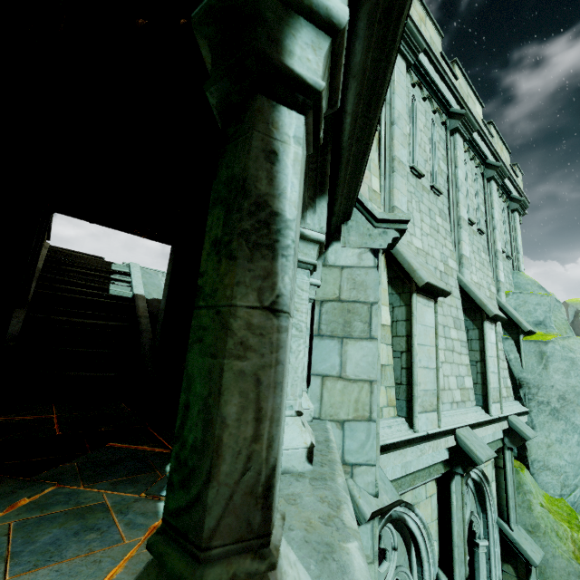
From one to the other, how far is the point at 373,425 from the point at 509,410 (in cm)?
665

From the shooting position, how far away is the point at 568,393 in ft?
27.2

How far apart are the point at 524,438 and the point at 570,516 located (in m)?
2.78

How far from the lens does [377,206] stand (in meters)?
5.50

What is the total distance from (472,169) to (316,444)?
36.5 feet

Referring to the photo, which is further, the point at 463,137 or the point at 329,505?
the point at 463,137

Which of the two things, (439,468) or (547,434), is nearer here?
(439,468)

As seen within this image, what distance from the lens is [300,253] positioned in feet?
6.62

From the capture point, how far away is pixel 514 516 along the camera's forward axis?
695 centimetres

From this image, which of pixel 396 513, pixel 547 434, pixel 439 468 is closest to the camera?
pixel 396 513

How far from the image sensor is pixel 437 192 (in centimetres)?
756

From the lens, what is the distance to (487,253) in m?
9.84

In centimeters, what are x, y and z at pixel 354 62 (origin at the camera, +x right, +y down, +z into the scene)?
(33, -115, 147)

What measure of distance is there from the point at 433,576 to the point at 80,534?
5.81 m

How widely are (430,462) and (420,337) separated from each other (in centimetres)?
204

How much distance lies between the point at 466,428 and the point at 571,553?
4735mm

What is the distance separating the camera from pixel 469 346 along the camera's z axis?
7.00 m

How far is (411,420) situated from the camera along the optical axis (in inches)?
172

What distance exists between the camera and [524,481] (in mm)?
7508

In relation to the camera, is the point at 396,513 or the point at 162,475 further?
the point at 396,513

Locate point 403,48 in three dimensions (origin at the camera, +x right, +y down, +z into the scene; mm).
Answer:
(2534, -5381, 6461)

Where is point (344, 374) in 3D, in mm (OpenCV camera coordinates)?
(609, 941, 3221)

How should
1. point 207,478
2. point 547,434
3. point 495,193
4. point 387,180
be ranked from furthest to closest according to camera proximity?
point 495,193 > point 547,434 > point 387,180 > point 207,478
